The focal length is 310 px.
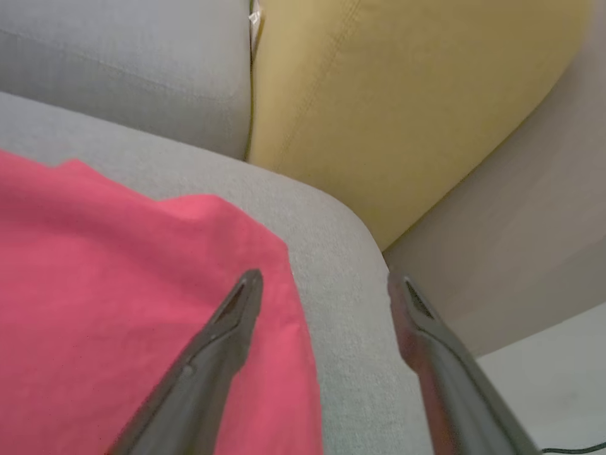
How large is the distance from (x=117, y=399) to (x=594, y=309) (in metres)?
0.609

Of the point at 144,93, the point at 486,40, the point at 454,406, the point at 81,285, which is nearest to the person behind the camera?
the point at 454,406

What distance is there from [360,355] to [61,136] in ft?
0.907

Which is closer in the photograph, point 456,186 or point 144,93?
point 144,93

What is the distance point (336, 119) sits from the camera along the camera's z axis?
14.98 inches

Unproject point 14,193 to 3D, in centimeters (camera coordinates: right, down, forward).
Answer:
(-9.6, -1.1, 10.7)

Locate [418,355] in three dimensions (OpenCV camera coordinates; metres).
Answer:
(0.030, 0.033, 0.077)

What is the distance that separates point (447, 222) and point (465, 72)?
0.239 meters

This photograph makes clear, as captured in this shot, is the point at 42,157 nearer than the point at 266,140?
Yes

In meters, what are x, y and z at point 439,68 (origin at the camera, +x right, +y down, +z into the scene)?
(0.147, -0.170, 0.337)

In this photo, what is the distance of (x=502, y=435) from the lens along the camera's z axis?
0.169ft

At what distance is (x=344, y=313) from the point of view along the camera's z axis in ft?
0.819

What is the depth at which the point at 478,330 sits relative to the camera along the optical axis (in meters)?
0.485

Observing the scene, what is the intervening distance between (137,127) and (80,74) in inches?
3.02

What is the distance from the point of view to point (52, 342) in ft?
0.299

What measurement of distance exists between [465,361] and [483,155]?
446mm

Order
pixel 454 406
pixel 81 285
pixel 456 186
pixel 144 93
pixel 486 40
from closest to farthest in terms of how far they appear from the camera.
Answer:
pixel 454 406 → pixel 81 285 → pixel 486 40 → pixel 144 93 → pixel 456 186

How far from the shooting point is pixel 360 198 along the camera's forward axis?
1.503ft

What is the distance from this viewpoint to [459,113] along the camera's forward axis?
14.82 inches

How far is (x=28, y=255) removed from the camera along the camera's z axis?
0.104 metres

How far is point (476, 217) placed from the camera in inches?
18.17

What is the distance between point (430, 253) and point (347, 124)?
279mm
